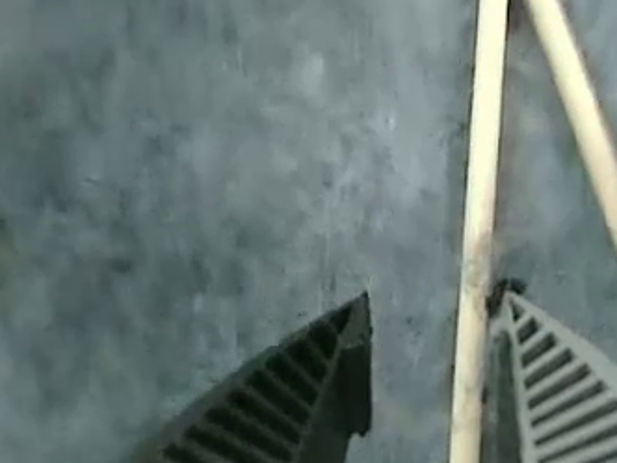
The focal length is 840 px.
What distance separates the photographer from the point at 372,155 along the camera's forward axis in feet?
0.548

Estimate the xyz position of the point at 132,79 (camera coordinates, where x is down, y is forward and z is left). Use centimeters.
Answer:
(-3.1, 17.6, 3.6)

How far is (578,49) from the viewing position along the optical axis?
0.532ft

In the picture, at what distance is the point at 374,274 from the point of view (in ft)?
0.539

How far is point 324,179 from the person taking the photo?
16.8 cm

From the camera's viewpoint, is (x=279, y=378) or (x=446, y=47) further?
(x=446, y=47)

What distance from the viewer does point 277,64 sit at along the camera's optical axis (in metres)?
0.172

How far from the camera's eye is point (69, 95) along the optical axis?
0.584 feet

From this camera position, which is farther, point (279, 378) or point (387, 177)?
point (387, 177)

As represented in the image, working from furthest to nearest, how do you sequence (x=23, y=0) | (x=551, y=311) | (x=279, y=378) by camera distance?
1. (x=23, y=0)
2. (x=551, y=311)
3. (x=279, y=378)

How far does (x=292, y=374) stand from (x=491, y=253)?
0.192ft

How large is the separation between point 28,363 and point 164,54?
0.219 feet

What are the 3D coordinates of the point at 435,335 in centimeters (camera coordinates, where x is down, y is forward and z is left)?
(2.0, 16.1, -2.5)

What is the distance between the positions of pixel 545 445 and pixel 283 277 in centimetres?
7.8

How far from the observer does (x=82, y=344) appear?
0.171 metres

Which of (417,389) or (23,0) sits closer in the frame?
(417,389)

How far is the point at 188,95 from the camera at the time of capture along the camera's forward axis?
17.4 centimetres

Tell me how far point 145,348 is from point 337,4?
0.259 feet

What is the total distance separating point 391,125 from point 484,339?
4.6 cm

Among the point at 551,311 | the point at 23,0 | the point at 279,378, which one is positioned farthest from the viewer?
the point at 23,0

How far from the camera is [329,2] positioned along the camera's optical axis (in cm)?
17.2

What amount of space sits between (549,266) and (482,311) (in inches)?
0.62

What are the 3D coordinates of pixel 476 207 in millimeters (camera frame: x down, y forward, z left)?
(-5, 160, -33)
